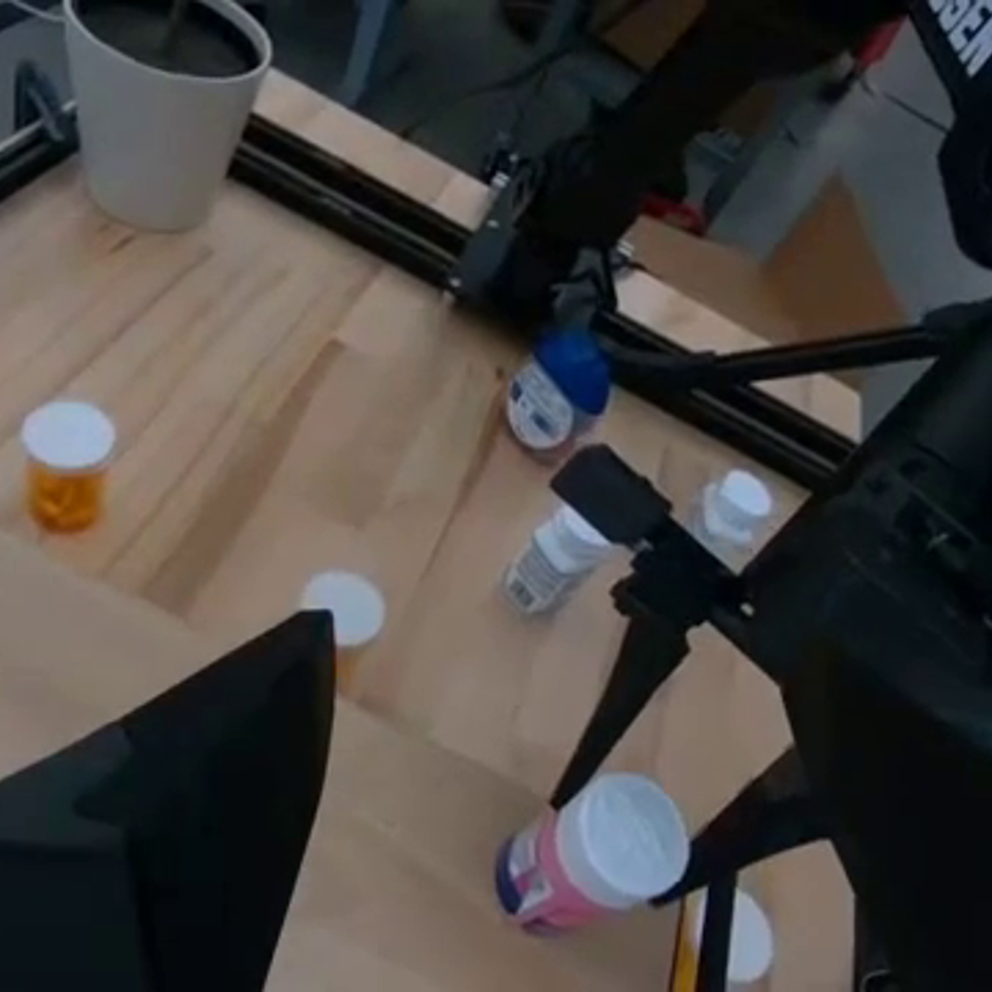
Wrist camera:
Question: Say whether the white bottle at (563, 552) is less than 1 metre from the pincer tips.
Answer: yes

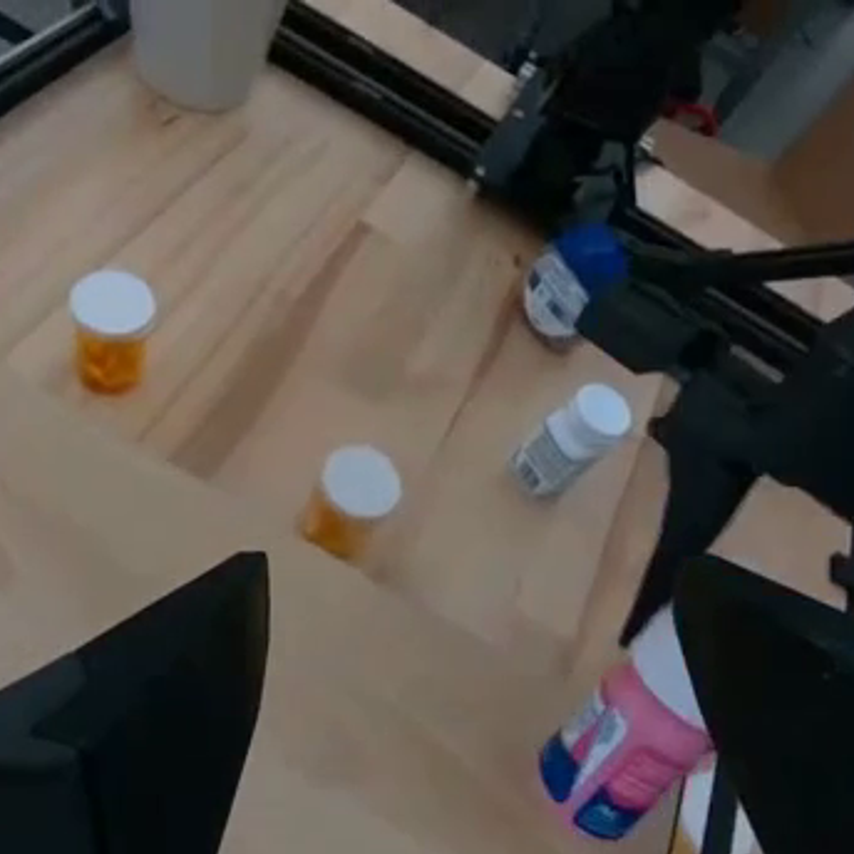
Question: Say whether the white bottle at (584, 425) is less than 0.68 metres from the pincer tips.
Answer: yes

